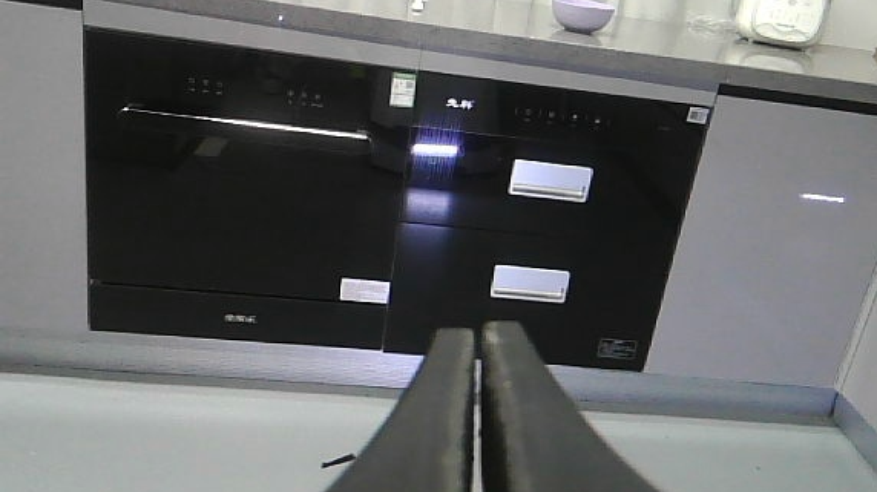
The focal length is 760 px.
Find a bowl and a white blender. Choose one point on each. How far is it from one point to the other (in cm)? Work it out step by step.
Bowl: pixel (584, 17), depth ~ 152.8 cm
White blender: pixel (785, 2), depth ~ 180.5 cm
Gap across the image ~ 51.9 cm
Depth gap = 180.5 - 152.8 = 27.7 cm
Straight-line distance = sqrt(gap across the image**2 + depth gap**2) = sqrt(51.9**2 + 27.7**2) = 58.8 cm
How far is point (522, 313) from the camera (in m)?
1.635
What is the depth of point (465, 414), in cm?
9.2
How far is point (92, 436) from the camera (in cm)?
141.9
